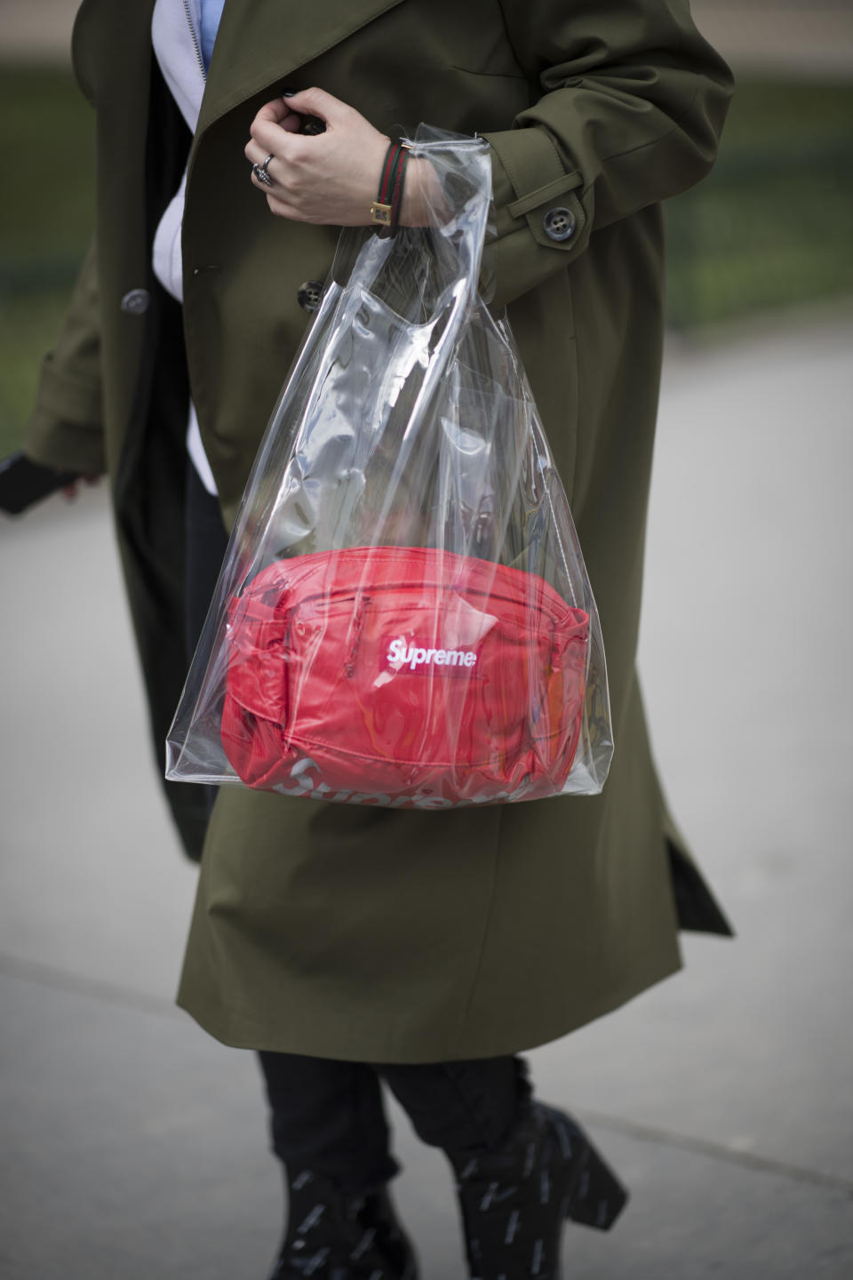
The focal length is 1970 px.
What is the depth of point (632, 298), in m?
1.836
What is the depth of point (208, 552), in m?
1.975
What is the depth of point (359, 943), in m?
1.821
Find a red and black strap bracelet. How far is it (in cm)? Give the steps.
Position in the image: (390, 188)
Endpoints: (384, 227), (398, 142)
Size in the image = √((398 - 384)² + (227 - 142)²) = 86 px
Physical size ≈ 7.1 cm
Depth = focal length · physical size / size in the image = 1970 · 7.1 / 86 = 162.6 cm
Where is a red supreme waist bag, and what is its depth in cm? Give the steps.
Position in the image: (403, 680)
Endpoints: (229, 672), (582, 688)
Size in the image = √((582 - 229)² + (688 - 672)²) = 353 px
Physical size ≈ 28.7 cm
Depth = focal length · physical size / size in the image = 1970 · 28.7 / 353 = 160.2 cm
